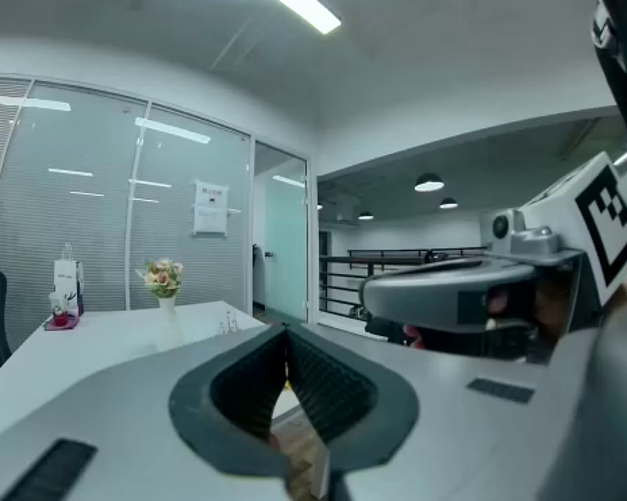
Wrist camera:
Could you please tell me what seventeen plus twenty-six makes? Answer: Forty-three
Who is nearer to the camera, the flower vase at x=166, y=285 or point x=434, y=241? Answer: flower vase at x=166, y=285
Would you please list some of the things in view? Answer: In view are a table, a bunch of flowers, a paper bag, a notice, ceiling lights, a railing and some gripper parts.
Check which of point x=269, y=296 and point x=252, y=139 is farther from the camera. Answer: point x=269, y=296
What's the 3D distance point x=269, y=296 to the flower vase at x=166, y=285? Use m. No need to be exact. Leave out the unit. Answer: 2.8
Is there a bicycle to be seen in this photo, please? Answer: No, there is no bicycle to be seen.
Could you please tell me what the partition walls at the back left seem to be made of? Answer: They seem to be made of glass panels set in light-coloured frames.
